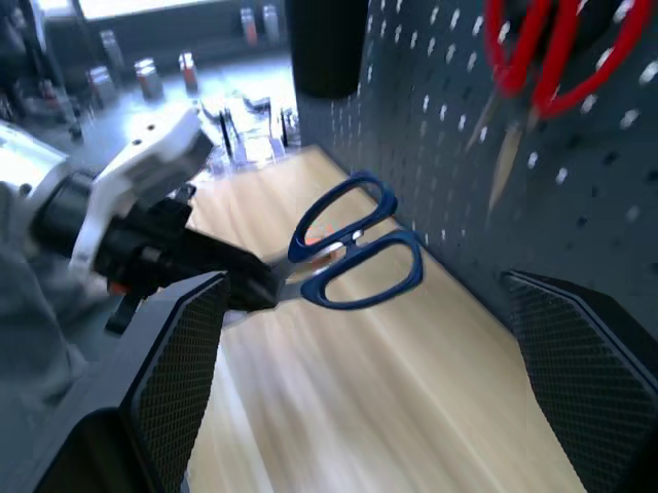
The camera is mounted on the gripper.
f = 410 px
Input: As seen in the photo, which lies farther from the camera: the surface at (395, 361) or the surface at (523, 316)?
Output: The surface at (395, 361).
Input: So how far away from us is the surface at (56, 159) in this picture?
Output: Approximately 0.220 metres.
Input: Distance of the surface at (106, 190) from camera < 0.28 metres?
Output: Yep.
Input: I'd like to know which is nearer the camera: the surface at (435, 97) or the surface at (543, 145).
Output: The surface at (543, 145).
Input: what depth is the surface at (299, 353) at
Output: Approximately 0.358 metres.
